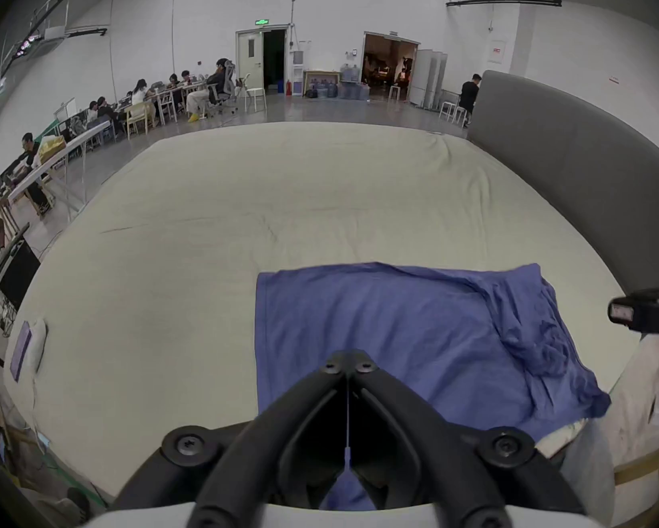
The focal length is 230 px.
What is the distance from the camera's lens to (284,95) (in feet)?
17.007

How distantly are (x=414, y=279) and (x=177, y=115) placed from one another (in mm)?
5865

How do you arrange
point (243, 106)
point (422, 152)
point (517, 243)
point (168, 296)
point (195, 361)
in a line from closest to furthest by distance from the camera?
1. point (195, 361)
2. point (168, 296)
3. point (517, 243)
4. point (422, 152)
5. point (243, 106)

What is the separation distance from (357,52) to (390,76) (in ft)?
5.651

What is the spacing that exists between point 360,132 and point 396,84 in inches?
295.69

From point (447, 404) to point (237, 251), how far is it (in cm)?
42.1

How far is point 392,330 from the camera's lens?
311mm

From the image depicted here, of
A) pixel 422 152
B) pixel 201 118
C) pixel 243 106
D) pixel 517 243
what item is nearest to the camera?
pixel 517 243

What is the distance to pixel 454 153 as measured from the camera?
0.879 meters

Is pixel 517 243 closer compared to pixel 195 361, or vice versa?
pixel 195 361

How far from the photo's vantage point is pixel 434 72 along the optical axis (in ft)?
13.702

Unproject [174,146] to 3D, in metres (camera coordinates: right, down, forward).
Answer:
(-0.799, -0.578, 0.887)

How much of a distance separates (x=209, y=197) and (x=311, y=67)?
6.610 meters

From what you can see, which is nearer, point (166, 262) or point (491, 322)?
point (491, 322)

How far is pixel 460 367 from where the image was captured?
0.263 meters

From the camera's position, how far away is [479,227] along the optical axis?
19.42 inches

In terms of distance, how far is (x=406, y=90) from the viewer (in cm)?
582.1

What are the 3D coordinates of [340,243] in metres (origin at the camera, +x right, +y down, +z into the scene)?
(0.020, -0.040, 0.435)

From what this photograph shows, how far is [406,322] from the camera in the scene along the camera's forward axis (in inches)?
12.59

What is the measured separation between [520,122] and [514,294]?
1.015 meters

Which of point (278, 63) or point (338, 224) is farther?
point (278, 63)

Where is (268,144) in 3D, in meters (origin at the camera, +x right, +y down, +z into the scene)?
(-0.251, -0.471, 0.812)

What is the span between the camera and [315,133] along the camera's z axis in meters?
0.929
